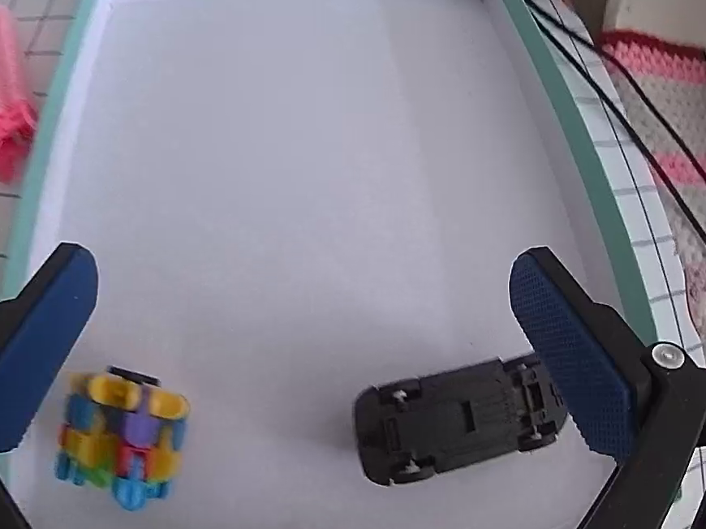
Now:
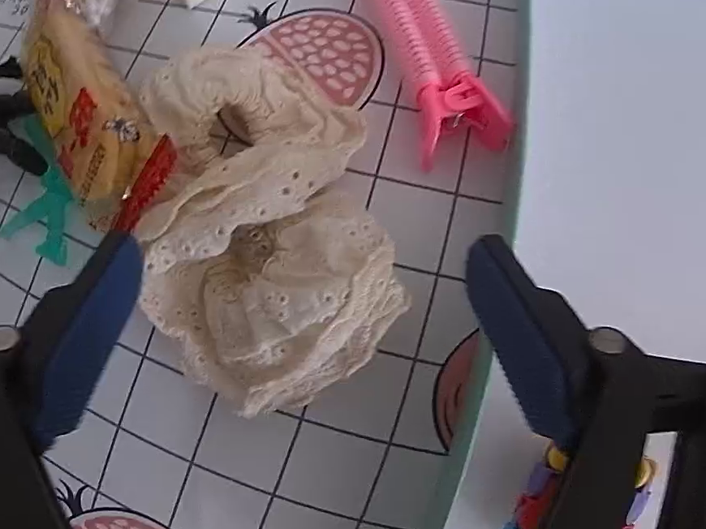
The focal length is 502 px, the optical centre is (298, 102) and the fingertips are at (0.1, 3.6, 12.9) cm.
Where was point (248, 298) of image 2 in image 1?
out of view
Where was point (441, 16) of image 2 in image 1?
[12, 65]
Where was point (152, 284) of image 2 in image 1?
out of view
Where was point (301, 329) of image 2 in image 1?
out of view
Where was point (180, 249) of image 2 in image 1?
out of view
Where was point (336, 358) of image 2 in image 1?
out of view
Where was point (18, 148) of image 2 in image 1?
out of view
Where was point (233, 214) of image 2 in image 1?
out of view
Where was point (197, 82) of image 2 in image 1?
out of view
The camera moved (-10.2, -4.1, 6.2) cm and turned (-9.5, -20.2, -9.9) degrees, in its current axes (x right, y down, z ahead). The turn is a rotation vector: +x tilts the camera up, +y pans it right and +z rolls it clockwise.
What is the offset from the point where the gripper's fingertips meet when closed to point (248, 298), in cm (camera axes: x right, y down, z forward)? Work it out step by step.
In image 1: out of view, so can't triangulate
Estimated depth ≈ 13.0 cm
Right of the camera ≈ -1.4 cm
Down from the camera ≈ 5.4 cm
Offset = (right, down, depth) - fingertips = (-1.4, 5.4, 13.0) - (0.1, 3.6, 12.9) = (-1.5, 1.8, 0.1) cm
Between the fingers? maybe
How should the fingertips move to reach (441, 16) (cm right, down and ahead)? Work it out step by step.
In image 1: (12, 65)
Lens distortion: too large to triangulate
Estimated depth ≈ 17.8 cm
Right of the camera ≈ 5.3 cm
Down from the camera ≈ -3.2 cm
Offset = (right, down, depth) - fingertips = (5.3, -3.2, 17.8) - (0.1, 3.6, 12.9) = (5.2, -6.8, 4.9) cm
Between the fingers? no
